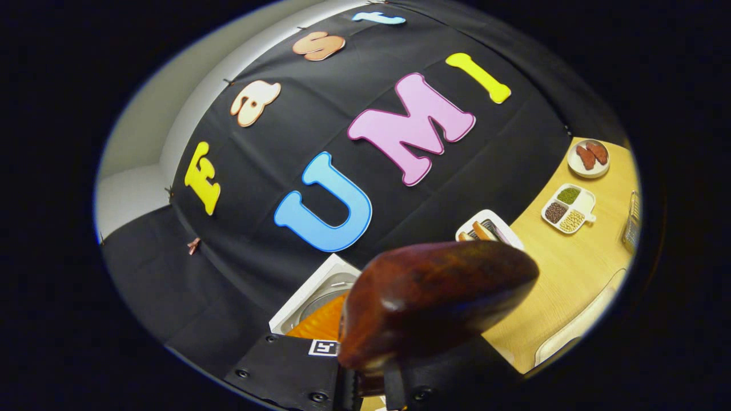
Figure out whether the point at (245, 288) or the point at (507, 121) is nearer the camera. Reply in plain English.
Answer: Of the point at (507, 121) and the point at (245, 288), the lower depth value goes to the point at (507, 121).
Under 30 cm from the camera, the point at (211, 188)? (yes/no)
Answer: No
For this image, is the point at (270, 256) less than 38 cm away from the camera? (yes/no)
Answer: No
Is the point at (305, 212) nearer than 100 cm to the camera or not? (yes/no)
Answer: Yes
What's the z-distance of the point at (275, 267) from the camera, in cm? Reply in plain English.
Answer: The distance between the lens and the point at (275, 267) is 63 cm.
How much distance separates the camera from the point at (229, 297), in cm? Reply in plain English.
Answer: From the viewpoint of this photo, the point at (229, 297) is 60 cm away.
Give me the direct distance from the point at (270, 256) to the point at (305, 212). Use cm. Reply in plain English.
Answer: A straight line from the point at (270, 256) to the point at (305, 212) would be 25 cm long.
